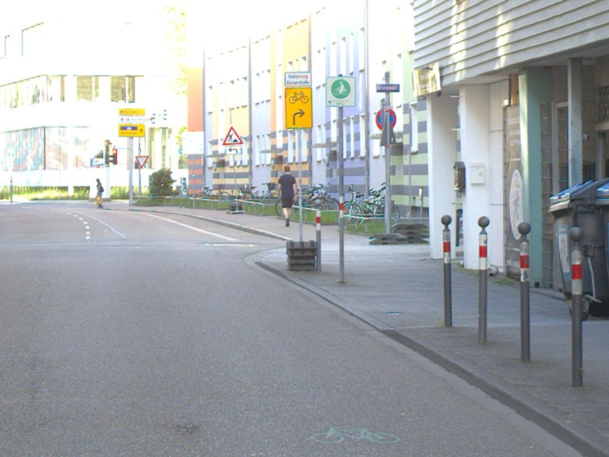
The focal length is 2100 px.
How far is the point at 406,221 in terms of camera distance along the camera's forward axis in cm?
5581

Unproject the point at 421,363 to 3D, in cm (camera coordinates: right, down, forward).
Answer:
(99, 113, 1780)

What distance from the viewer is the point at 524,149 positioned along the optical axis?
30.9 m

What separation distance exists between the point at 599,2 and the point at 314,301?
5116 mm

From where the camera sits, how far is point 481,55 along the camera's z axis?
32391mm

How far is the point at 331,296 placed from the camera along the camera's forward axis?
1074 inches

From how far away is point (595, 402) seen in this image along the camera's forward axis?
14.0 metres

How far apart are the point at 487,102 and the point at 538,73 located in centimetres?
439

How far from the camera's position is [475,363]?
17.0m

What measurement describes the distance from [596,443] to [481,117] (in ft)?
72.1

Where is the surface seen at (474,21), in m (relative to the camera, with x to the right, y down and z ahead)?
(2.68, -3.25, 33.07)

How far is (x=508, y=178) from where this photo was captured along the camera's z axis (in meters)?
33.4

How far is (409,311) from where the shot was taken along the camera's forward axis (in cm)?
2420

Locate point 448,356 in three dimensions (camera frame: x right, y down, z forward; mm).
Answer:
(1212, 1073, 17679)

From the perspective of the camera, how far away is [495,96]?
33.4m
